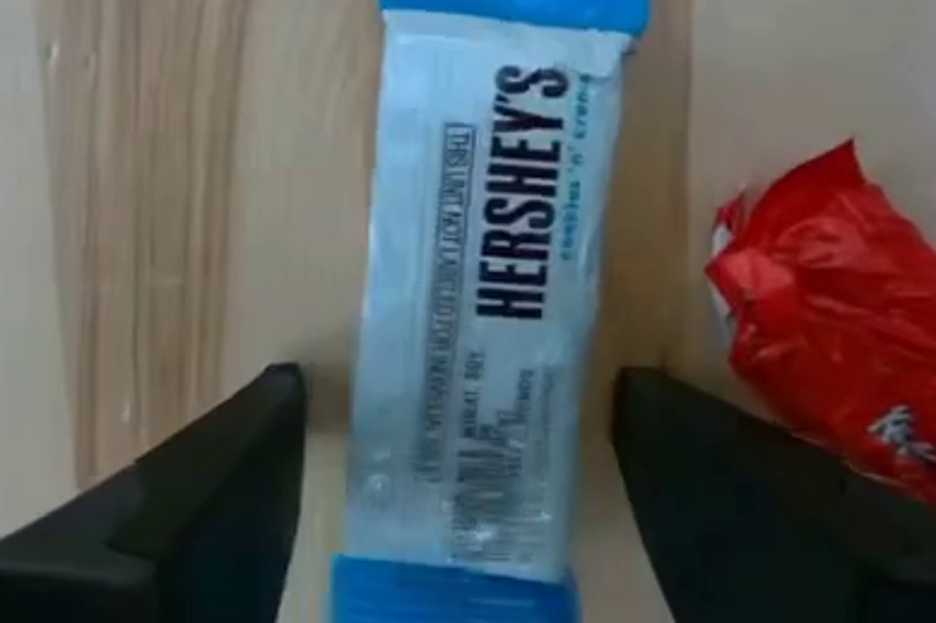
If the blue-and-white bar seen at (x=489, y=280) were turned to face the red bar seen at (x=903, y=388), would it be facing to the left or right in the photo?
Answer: right
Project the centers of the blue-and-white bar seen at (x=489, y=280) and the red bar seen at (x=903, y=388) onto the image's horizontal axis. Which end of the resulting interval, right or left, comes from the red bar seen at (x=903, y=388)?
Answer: right
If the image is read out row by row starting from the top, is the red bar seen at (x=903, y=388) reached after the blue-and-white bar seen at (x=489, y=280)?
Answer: yes
